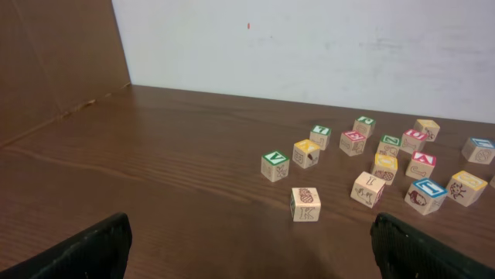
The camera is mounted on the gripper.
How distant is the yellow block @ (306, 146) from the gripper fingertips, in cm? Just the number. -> 31.1
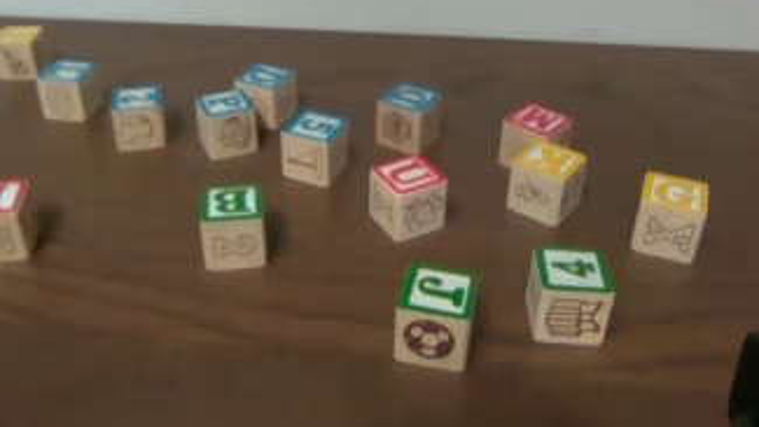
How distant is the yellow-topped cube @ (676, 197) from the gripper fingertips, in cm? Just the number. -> 32.3
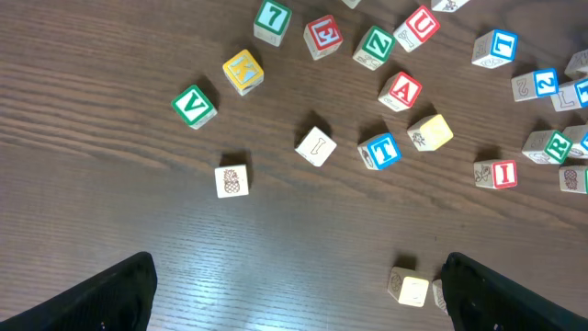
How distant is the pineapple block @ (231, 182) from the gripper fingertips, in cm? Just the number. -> 20.9
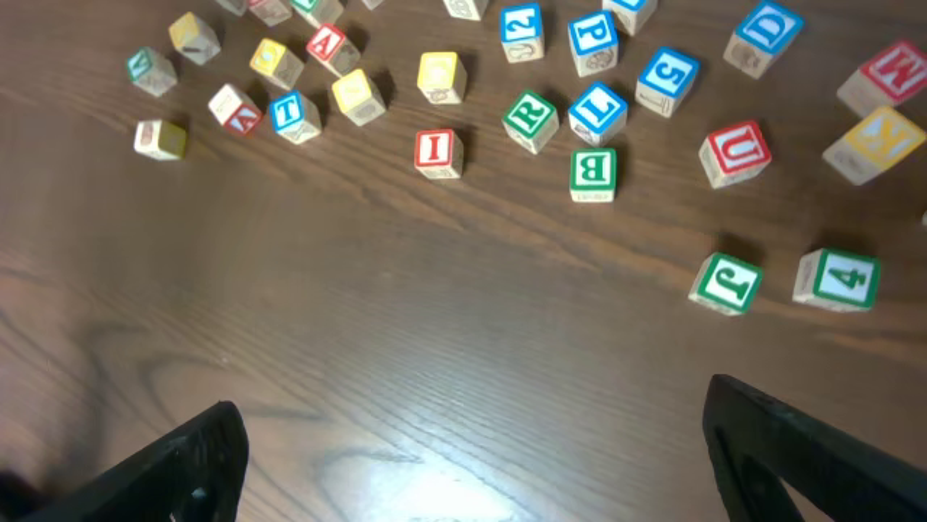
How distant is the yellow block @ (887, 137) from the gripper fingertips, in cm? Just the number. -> 33.0
